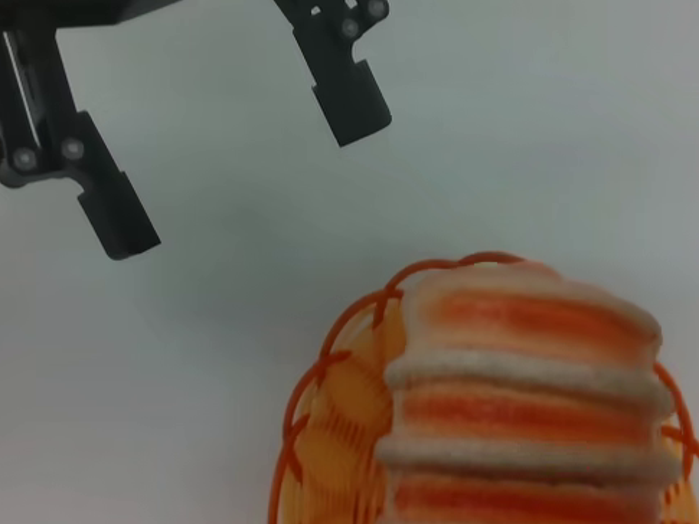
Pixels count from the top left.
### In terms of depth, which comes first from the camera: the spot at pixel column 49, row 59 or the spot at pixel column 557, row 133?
the spot at pixel column 49, row 59

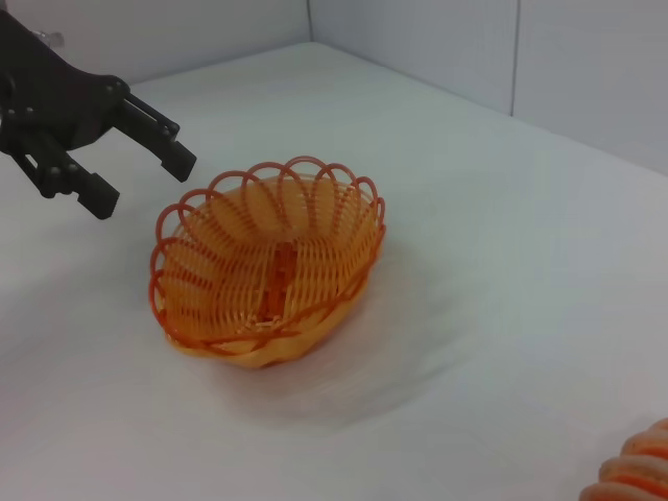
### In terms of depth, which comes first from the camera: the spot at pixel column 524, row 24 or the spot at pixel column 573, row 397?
the spot at pixel column 573, row 397

